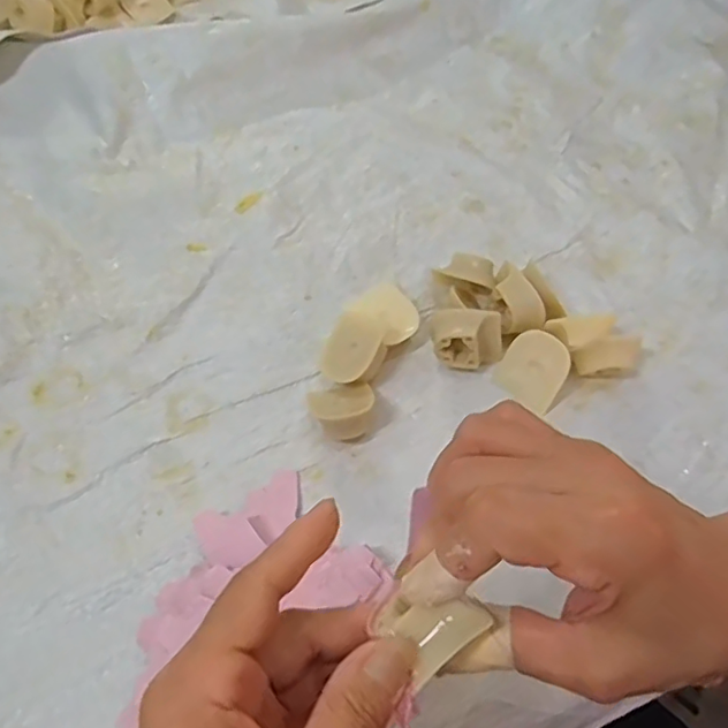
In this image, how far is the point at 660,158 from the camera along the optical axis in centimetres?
54.0

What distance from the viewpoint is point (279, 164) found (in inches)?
21.24

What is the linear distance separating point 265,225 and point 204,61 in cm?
16.6

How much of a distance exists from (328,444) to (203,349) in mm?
112

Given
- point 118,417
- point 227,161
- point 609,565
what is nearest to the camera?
point 609,565

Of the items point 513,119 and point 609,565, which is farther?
point 513,119

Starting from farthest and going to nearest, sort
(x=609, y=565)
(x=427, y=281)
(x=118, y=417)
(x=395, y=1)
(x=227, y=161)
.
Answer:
(x=395, y=1)
(x=227, y=161)
(x=427, y=281)
(x=118, y=417)
(x=609, y=565)

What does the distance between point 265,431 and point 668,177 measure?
0.38m

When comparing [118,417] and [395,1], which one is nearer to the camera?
[118,417]

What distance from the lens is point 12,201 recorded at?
50.5 centimetres

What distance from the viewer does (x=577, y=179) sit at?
1.750 ft

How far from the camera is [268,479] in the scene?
0.41 m

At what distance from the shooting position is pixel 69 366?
1.441 ft

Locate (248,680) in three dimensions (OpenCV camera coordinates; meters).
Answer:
(-0.035, 0.096, 0.195)

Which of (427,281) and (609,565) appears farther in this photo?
(427,281)

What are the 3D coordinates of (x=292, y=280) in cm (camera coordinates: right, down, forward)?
(-5.3, -6.2, 47.7)

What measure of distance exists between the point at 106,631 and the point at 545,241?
40.1cm

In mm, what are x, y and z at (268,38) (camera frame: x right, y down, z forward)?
(-84, -288, 572)

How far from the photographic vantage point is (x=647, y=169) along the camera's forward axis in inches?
21.00

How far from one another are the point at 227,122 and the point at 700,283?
0.41m

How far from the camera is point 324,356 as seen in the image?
438mm

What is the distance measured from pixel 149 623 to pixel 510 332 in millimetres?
289

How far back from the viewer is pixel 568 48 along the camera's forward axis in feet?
2.01
